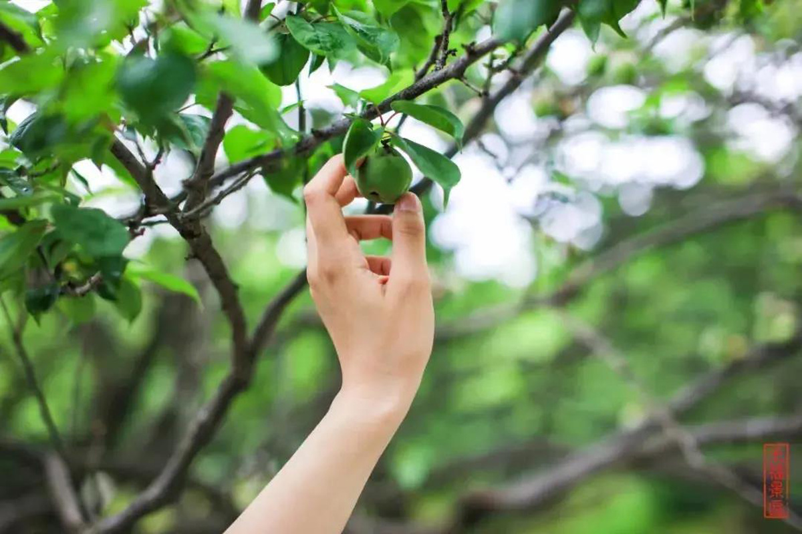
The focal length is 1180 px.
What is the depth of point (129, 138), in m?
0.721
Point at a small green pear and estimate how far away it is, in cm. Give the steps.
Location: (384, 175)
Endpoints: (371, 200), (396, 151)
Apparent size = √((396 − 371)² + (200 − 151)²) = 55 px
Actual size ≈ 3.4 cm
Depth = focal length × actual size ÷ apparent size = 1180 × 3.4 ÷ 55 = 72.9 cm
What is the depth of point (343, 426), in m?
0.732
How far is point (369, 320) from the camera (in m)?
0.739
